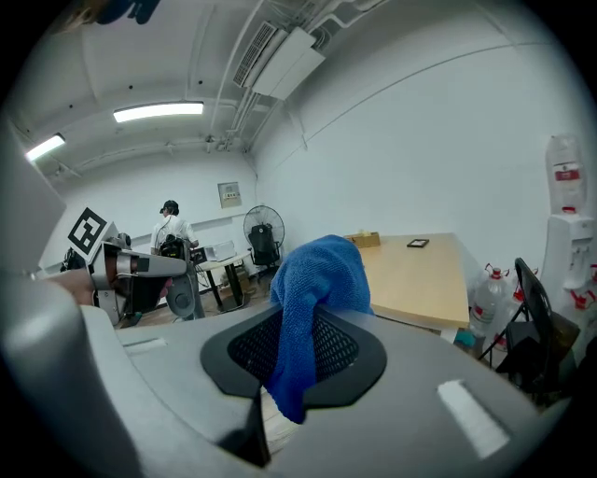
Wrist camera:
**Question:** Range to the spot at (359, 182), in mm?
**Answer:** Somewhere near 1365 mm.

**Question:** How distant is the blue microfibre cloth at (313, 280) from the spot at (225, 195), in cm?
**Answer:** My estimate is 345.5 cm.

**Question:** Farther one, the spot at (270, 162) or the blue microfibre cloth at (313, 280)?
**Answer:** My answer is the spot at (270, 162).

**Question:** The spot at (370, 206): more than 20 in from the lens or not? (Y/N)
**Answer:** Y

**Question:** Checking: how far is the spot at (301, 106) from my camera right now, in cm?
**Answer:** About 164.2 cm from the camera.

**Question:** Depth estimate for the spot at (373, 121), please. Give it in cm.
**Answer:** About 103.8 cm.

